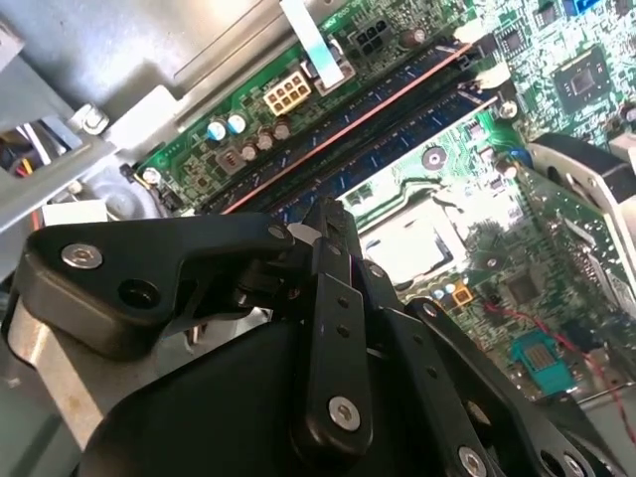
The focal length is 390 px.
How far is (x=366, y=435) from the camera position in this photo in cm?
6.1

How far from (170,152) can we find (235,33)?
0.063 metres

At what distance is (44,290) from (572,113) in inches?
8.53

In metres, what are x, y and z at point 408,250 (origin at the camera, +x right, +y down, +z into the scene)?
(0.050, 0.007, 0.214)

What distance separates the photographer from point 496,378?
0.096 m

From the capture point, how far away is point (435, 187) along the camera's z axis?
199mm

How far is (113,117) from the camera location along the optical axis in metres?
0.193

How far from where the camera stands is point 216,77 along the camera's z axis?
0.182 m

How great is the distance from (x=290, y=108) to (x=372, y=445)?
0.138m

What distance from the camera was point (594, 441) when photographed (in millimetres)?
186

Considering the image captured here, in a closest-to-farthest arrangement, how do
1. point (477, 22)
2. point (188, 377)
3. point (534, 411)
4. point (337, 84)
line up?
point (188, 377), point (534, 411), point (477, 22), point (337, 84)

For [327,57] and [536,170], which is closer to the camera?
[327,57]

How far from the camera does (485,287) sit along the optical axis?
23.5 cm

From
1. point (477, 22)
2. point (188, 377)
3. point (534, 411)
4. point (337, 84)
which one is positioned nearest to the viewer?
point (188, 377)

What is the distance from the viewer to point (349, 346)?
7.8 cm

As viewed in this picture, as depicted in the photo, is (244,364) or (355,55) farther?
(355,55)

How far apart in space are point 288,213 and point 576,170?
4.53 inches

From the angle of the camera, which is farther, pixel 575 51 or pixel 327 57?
pixel 575 51

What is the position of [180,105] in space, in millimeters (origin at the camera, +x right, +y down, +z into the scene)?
(-65, -63, 186)

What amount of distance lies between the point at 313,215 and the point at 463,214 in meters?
0.101

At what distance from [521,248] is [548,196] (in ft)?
0.193

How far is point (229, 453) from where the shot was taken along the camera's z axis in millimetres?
55

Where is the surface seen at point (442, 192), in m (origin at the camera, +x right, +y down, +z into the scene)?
(0.065, -0.023, 0.203)
